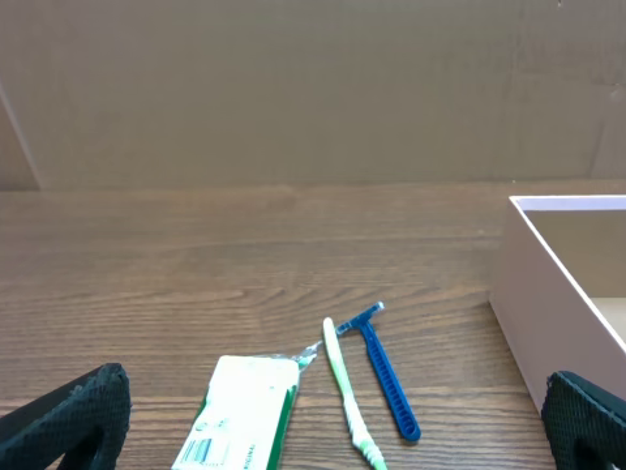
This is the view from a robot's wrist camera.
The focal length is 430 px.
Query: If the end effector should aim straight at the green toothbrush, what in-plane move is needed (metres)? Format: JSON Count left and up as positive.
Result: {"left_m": -0.014, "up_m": -0.151}
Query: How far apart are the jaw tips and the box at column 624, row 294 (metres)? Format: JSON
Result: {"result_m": 0.383}
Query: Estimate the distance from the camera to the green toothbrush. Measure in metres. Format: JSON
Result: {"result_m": 0.254}
